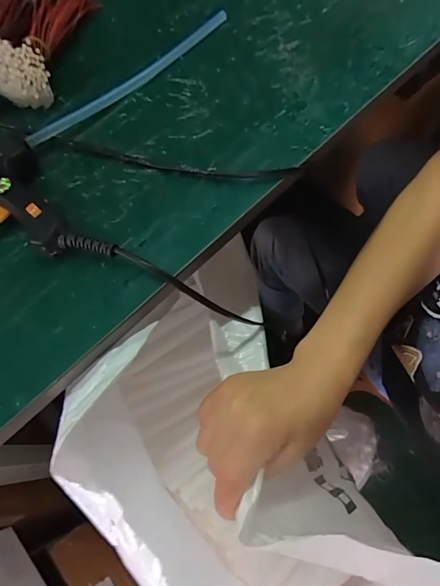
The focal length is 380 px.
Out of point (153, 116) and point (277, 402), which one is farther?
point (153, 116)

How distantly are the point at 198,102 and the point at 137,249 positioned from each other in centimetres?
13.7

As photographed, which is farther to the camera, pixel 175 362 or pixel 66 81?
pixel 175 362

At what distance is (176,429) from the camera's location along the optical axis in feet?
1.379

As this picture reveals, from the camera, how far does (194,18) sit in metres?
0.355

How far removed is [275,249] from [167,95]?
32.6 cm

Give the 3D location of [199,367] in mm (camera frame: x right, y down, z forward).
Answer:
(-25, 91, 458)

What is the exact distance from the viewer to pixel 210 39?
33.7 cm

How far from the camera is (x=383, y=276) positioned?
295mm

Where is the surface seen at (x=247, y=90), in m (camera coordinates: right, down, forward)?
(0.023, -0.163, 0.312)

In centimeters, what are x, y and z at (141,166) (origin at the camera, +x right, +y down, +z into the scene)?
(-5.9, -9.4, 28.8)

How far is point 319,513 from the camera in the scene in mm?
319

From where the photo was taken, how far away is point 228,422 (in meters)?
0.245

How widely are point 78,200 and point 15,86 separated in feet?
0.350

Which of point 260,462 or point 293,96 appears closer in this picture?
point 260,462

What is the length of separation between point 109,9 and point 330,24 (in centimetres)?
20.1

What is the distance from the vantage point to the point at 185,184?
28.0 centimetres

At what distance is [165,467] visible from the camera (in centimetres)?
40.3

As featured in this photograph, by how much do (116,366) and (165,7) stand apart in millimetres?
334

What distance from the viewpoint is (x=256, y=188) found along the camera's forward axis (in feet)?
0.902

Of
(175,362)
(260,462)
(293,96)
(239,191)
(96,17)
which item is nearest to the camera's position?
(260,462)

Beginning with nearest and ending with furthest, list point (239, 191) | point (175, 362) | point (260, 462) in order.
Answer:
point (260, 462)
point (239, 191)
point (175, 362)
